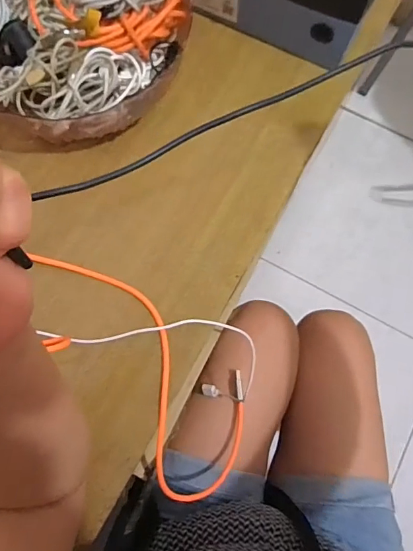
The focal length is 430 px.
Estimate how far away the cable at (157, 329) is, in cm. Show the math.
Edges: (36, 331), (254, 375)
Real span ≈ 24.1 cm
Span in the image = √((254 − 36)² + (375 − 331)²) = 222 px
Distance = focal length × real span ÷ span in the image = 430 × 24.1 ÷ 222 = 46.7 cm
